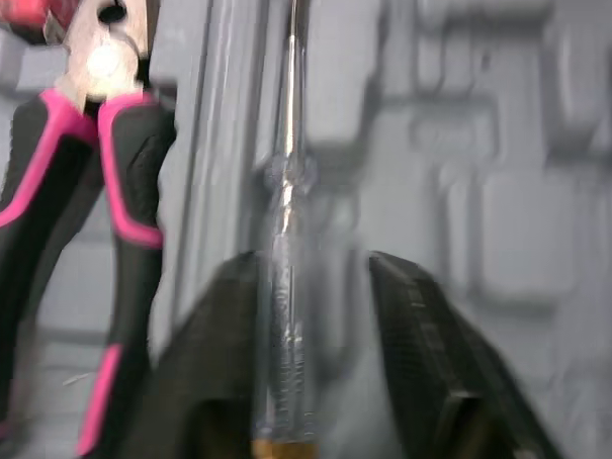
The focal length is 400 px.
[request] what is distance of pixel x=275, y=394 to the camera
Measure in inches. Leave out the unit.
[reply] 3.6
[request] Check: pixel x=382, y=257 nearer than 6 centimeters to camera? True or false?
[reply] false
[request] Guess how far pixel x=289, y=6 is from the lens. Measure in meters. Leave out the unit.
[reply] 0.117
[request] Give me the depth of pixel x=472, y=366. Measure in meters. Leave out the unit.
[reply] 0.061
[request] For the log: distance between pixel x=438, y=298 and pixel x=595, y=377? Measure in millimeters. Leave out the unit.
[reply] 55
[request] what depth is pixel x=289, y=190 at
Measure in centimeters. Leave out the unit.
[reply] 10.6
